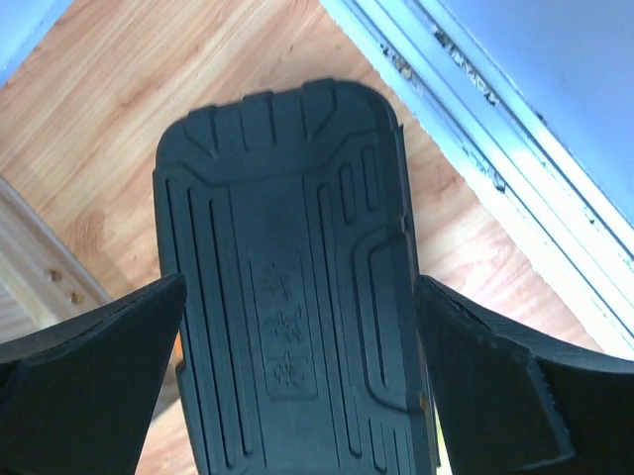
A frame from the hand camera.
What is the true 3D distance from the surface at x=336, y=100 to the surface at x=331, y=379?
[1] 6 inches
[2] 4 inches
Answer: [1]
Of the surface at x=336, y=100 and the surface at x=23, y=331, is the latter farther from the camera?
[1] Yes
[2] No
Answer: [1]
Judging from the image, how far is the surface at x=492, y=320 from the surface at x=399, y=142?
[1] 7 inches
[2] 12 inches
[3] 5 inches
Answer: [3]
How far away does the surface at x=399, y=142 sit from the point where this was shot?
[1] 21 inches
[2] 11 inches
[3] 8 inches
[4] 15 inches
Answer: [3]
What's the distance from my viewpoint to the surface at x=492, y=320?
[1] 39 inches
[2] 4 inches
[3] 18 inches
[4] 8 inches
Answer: [2]
